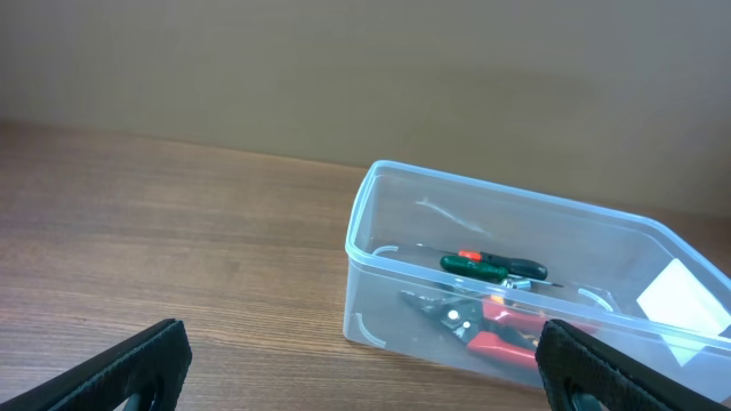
1. Identify whether the white label at pixel (675, 290) is left or right of the gripper in the image.
right
2. how far till the fingertips are even with the white label at pixel (675, 290)
Round it. Spell it out.
twenty-one centimetres
